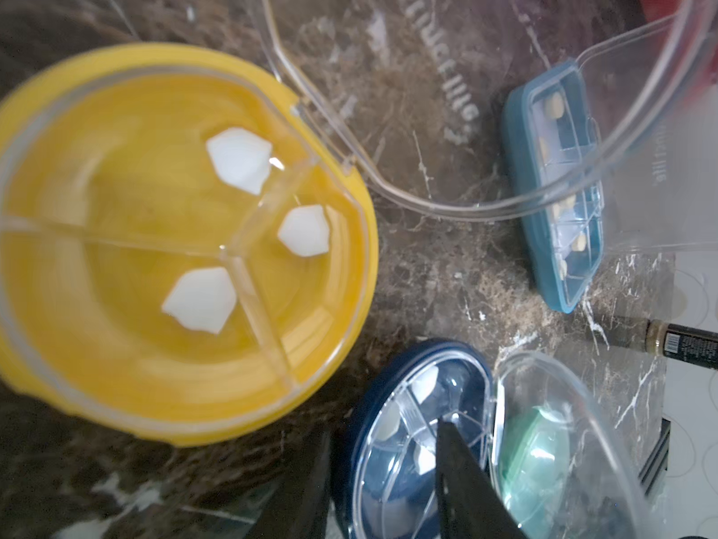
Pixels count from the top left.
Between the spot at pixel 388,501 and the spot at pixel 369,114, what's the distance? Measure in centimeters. I'd say 12.2 cm.
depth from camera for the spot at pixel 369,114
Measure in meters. 0.102 m, roughly.
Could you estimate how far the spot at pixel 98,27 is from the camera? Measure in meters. Maybe 0.065 m.
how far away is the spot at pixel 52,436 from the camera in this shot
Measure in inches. Close to 2.6 in.
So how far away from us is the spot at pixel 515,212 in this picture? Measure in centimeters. It's about 15.3 cm away.
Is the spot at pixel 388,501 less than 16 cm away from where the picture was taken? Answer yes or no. Yes.
